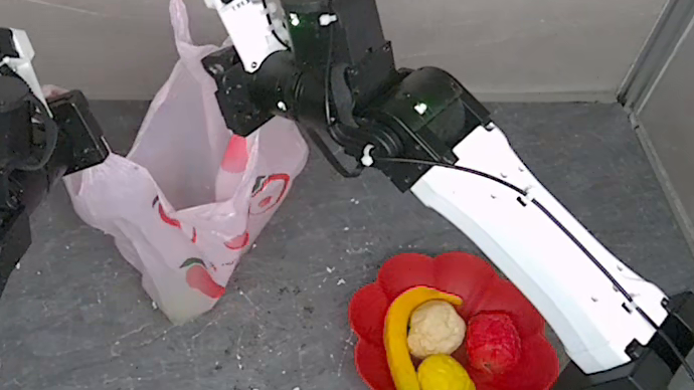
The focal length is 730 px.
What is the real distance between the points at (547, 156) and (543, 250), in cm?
72.3
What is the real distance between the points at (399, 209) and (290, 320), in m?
0.249
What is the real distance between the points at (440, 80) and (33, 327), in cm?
66.9
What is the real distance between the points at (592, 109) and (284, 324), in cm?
68.2
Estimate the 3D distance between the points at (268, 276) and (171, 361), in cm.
17.7
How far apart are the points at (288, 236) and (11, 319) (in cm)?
39.7
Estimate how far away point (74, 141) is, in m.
0.661
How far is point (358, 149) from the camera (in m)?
0.533
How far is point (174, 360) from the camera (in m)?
0.943
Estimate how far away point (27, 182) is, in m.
0.590
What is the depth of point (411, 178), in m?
0.531
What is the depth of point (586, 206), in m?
1.104
